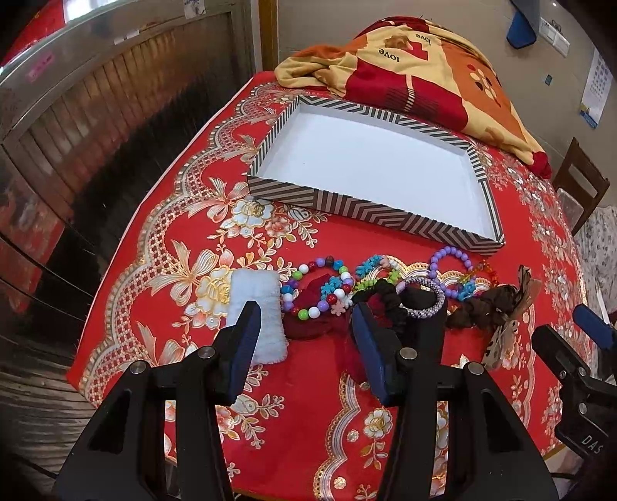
Seen from the camera, of pixel (x=232, y=201) and pixel (x=169, y=258) the further one is pixel (x=232, y=201).
Measured from the camera, the farther of pixel (x=127, y=152) and pixel (x=196, y=243) is pixel (x=127, y=152).
In camera coordinates, pixel (x=308, y=170) has a depth of 304 mm.
The real-world distance between pixel (x=232, y=201) and pixel (x=196, y=243) is approximately 69 mm.
The estimated depth of pixel (x=479, y=172) from the camera is 298 mm.
In camera coordinates, pixel (x=278, y=169) has a depth of 303 mm.
